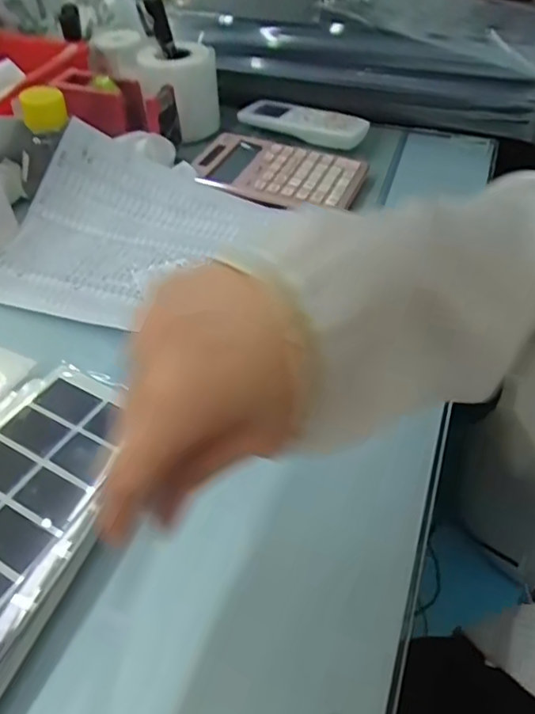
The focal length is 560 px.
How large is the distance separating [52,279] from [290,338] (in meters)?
0.38

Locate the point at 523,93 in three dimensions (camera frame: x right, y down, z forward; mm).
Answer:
(283, -291, 622)

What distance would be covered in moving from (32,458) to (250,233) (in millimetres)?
295

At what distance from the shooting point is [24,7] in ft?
2.39

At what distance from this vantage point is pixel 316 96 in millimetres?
716

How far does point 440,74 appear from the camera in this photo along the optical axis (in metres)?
0.64

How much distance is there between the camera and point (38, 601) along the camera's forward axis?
286 millimetres

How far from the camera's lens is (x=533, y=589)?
0.49 m

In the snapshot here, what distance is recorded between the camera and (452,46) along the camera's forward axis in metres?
0.64

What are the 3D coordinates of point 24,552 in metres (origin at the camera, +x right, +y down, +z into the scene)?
(-0.129, 0.104, 0.299)

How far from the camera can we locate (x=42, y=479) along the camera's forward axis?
0.33m

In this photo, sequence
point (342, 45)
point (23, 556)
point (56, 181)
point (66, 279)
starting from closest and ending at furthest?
point (23, 556), point (66, 279), point (56, 181), point (342, 45)

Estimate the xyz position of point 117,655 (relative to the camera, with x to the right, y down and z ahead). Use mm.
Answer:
(-79, 158, 297)

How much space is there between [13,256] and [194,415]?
414mm

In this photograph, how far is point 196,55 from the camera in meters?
0.67

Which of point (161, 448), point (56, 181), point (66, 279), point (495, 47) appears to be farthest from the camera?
point (495, 47)

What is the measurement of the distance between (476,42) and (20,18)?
1.863 feet

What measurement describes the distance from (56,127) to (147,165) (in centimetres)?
9.3

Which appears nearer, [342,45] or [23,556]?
[23,556]

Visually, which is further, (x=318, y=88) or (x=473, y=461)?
(x=473, y=461)

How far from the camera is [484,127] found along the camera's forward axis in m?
0.66

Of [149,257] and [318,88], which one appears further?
[318,88]

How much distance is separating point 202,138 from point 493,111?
349mm
